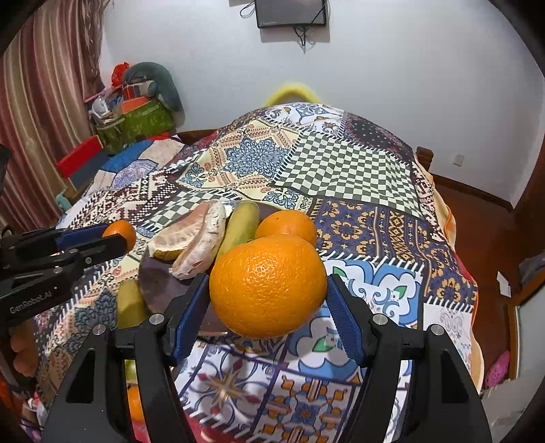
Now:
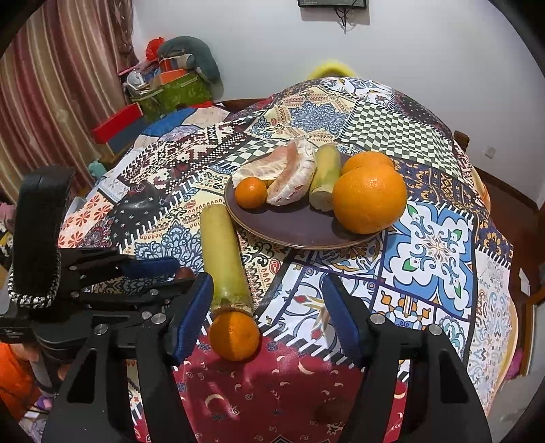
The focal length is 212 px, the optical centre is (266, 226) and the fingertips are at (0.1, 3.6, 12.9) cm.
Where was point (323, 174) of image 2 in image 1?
[229, 244]
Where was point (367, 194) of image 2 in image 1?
[236, 293]
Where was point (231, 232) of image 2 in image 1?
[139, 310]
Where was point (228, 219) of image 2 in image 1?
[138, 295]
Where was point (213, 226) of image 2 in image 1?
[124, 304]
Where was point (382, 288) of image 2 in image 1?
[283, 373]
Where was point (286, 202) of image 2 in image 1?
[187, 277]
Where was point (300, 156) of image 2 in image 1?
[205, 225]
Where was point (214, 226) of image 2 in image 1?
[124, 303]
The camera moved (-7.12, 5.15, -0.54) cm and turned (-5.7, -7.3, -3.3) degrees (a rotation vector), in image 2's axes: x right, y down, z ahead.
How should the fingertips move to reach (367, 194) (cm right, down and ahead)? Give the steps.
In image 1: (236, 293)
Lens distortion: too large to triangulate
Depth by eye ~ 14.2 cm
Right of the camera ~ 7.4 cm
Down from the camera ~ -2.3 cm
Offset = (right, down, depth) - fingertips = (7.4, -2.3, 14.2) - (0.1, 3.6, 12.9) = (7.3, -5.9, 1.3) cm
Between the fingers? no
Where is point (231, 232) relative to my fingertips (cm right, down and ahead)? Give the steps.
In image 1: (139, 310)
Lens distortion: too large to triangulate
Depth by eye ~ 19.0 cm
Right of the camera = (x - centre x) * depth / focal length = (231 - 266) * 19.0 / 212 = -3.1 cm
Down from the camera = (y - centre y) * depth / focal length = (232 - 226) * 19.0 / 212 = 0.5 cm
Offset = (right, down, depth) - fingertips = (-3.1, 0.5, 19.0) - (0.1, 3.6, 12.9) = (-3.2, -3.1, 6.1) cm
Between the fingers? no
